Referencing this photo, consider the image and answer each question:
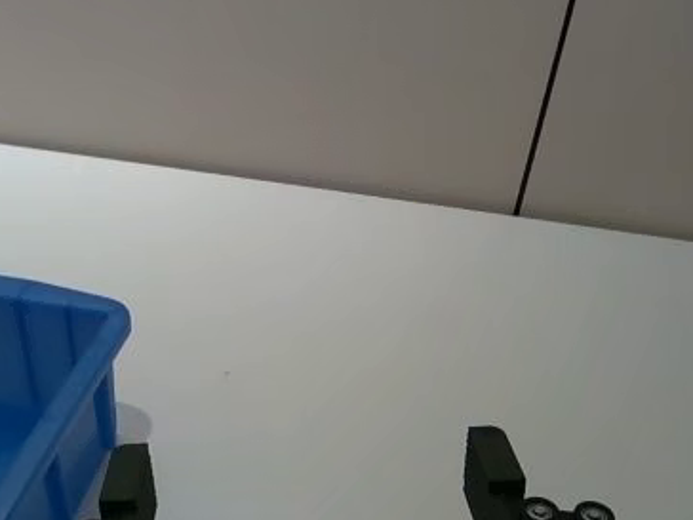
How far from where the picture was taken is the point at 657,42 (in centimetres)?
49.5

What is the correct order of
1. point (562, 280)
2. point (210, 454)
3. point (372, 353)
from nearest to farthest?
point (210, 454)
point (372, 353)
point (562, 280)

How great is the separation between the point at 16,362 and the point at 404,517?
0.631 feet

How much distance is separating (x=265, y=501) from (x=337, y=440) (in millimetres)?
51

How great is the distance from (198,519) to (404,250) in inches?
9.50

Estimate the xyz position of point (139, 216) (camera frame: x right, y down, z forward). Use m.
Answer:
(-0.143, -0.030, 0.509)

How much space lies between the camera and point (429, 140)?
0.55 meters

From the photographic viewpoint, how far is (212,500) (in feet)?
1.09

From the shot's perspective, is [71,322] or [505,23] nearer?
[71,322]

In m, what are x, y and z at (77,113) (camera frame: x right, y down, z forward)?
(-0.209, -0.114, 0.566)

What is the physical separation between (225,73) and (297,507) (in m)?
0.33

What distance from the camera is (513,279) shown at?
1.612 feet

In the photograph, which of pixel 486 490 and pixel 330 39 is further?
pixel 330 39

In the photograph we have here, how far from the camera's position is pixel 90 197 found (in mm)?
523

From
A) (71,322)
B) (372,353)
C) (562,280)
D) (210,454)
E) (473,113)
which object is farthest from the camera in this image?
(473,113)

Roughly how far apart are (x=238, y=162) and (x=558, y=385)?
0.29 metres

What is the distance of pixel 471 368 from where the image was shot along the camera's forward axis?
1.385ft

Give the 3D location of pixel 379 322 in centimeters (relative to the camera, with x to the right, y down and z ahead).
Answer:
(1.9, 3.7, 44.6)

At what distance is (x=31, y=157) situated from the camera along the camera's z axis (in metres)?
0.56

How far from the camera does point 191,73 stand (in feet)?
1.77

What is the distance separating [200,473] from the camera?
343mm

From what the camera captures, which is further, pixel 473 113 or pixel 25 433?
pixel 473 113

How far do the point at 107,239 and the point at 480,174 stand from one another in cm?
27.0
